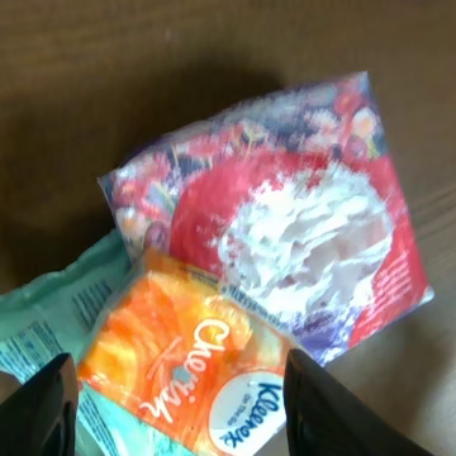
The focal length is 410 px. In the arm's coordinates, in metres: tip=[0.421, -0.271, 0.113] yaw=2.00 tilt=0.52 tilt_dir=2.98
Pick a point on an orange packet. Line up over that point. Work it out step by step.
Orange packet: at (184, 361)
Where the gripper would land: (138, 323)
Error right in the image ≈ 0.016 m
Error up in the image ≈ -0.015 m
Image right, in the arm's axes = (cos(yaw), sin(yaw)) = (cos(2.00), sin(2.00)) = (-0.416, 0.909)
Image up, in the arm's axes = (-sin(yaw), cos(yaw)) = (-0.909, -0.416)
Move = error right * image right + error up * image up = 0.016 * (-0.416, 0.909) + (-0.015) * (-0.909, -0.416) = (0.007, 0.021) m
Target = tip + move = (0.421, -0.271) + (0.007, 0.021) = (0.428, -0.250) m
Distance to move = sqrt(0.007^2 + 0.021^2) = 0.022 m
Lined up already (within 0.02 m)? 0.022 >= 0.02, so no
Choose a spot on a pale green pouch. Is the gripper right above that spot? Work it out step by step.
Pale green pouch: at (32, 324)
Where the gripper would land: (138, 323)
Error right in the image ≈ -0.036 m
Error up in the image ≈ -0.009 m
Image right, in the arm's axes = (cos(yaw), sin(yaw)) = (cos(2.00), sin(2.00)) = (-0.416, 0.909)
Image up, in the arm's axes = (-sin(yaw), cos(yaw)) = (-0.909, -0.416)
Move = error right * image right + error up * image up = -0.036 * (-0.416, 0.909) + (-0.009) * (-0.909, -0.416) = (0.023, -0.029) m
Target = tip + move = (0.421, -0.271) + (0.023, -0.029) = (0.444, -0.300) m
Distance to move = sqrt(0.023^2 + (-0.029)^2) = 0.037 m
Lined up (within 0.02 m)? 0.037 >= 0.02, so no
